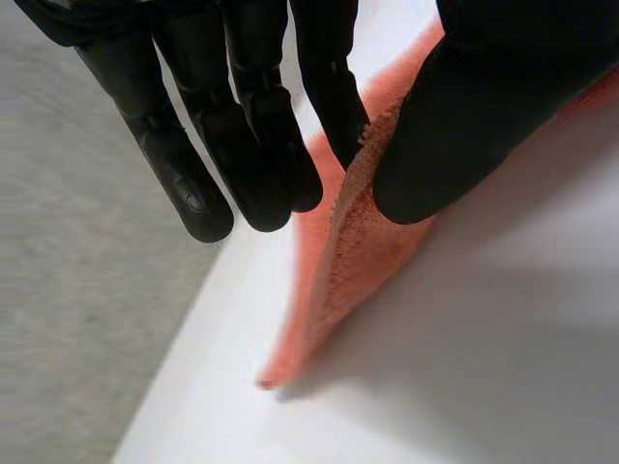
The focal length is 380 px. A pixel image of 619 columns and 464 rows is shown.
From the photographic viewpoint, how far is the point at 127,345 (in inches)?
18.38

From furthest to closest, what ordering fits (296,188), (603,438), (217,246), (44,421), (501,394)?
(217,246) → (44,421) → (296,188) → (501,394) → (603,438)

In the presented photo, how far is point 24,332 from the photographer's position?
0.418m

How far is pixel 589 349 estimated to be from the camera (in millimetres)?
101

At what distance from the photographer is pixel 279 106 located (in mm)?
142

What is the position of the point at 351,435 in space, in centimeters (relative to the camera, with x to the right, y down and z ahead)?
(1.6, 8.0, 15.0)

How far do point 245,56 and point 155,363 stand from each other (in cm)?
44.8

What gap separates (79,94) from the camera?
480 millimetres

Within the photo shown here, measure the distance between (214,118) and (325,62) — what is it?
5.0cm

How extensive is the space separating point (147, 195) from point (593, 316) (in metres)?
0.503

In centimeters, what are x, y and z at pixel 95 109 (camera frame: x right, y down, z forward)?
(-27.8, -16.2, 48.6)

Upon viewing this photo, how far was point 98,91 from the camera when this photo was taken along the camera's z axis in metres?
0.491

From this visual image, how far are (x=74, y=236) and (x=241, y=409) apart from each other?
0.343m

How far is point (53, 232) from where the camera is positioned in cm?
44.5

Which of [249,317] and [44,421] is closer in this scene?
[249,317]

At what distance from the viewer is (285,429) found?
0.187m

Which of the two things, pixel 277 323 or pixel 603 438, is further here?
pixel 277 323

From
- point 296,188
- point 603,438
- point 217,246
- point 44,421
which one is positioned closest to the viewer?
point 603,438

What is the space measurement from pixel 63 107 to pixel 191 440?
426 millimetres

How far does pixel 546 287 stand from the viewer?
0.120 meters

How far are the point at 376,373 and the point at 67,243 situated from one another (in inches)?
17.16

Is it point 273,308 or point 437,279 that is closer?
point 437,279

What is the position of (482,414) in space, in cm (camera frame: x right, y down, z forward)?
(5.2, 5.4, 11.4)
